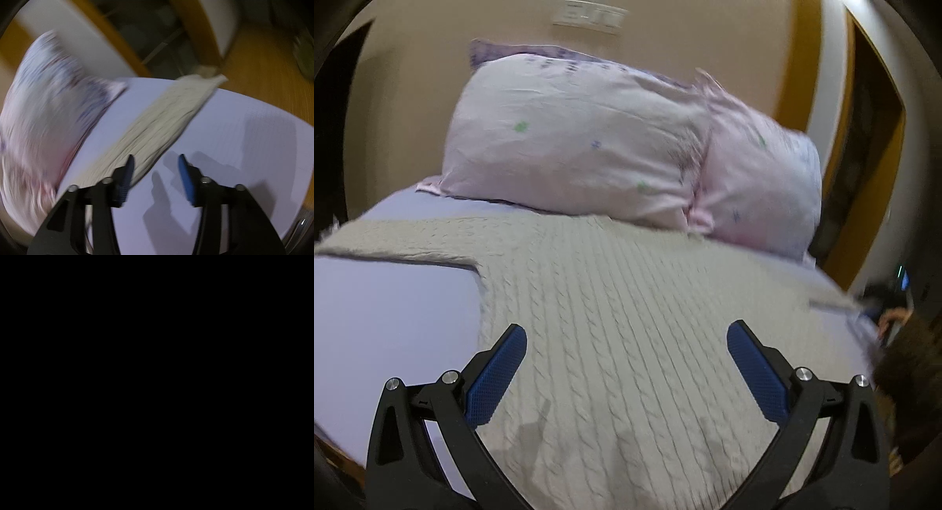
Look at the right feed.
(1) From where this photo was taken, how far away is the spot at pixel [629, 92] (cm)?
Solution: Around 39.5cm.
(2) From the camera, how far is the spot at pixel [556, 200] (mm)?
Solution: Around 411mm.
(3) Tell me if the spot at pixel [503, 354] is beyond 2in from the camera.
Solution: Yes.
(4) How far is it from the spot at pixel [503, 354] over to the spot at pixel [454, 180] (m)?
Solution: Around 0.440m.
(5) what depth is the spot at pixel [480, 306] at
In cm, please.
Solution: Around 19.9cm.
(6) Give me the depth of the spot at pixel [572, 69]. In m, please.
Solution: Around 0.372m.
